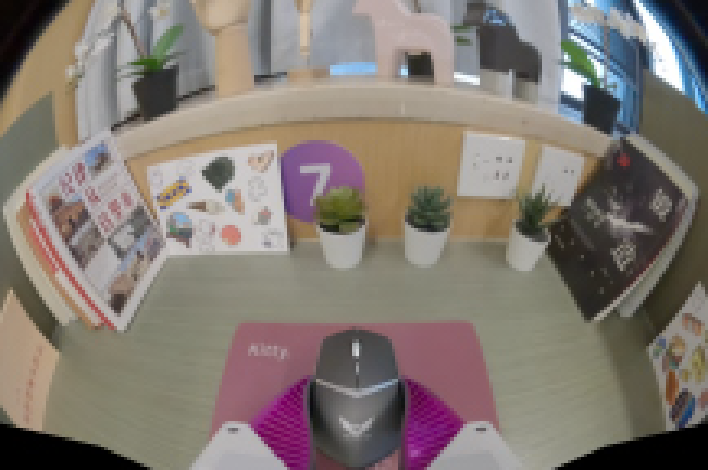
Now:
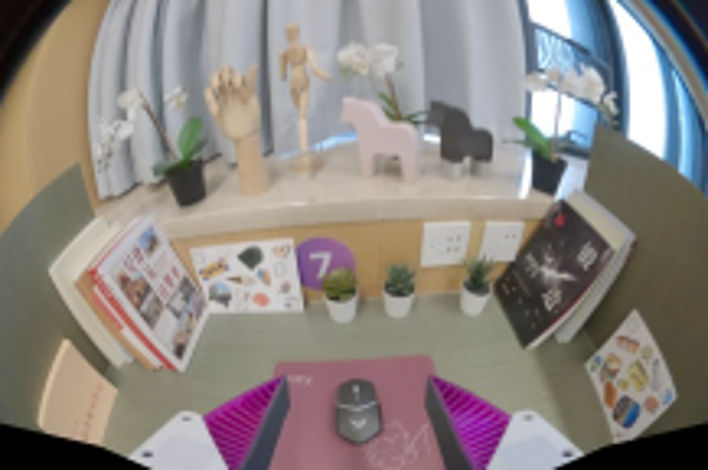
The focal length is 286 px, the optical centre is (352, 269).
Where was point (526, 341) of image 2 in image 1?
[592, 311]
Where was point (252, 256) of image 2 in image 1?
[221, 170]
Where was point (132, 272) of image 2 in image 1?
[67, 194]
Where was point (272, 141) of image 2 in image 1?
[269, 61]
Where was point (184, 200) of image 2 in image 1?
[150, 113]
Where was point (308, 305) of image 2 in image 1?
[295, 243]
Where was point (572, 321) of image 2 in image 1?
[639, 290]
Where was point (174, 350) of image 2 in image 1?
[111, 302]
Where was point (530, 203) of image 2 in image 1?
[590, 134]
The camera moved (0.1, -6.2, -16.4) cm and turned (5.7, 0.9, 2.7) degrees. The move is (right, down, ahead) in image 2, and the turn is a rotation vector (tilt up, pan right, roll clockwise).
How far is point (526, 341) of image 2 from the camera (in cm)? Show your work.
Match in image 1: (592, 311)
Lens distortion: too large to triangulate
Depth: about 43.7 cm
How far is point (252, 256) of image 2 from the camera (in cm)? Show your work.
Match in image 1: (221, 170)
Lens distortion: too large to triangulate
Depth: about 49.9 cm
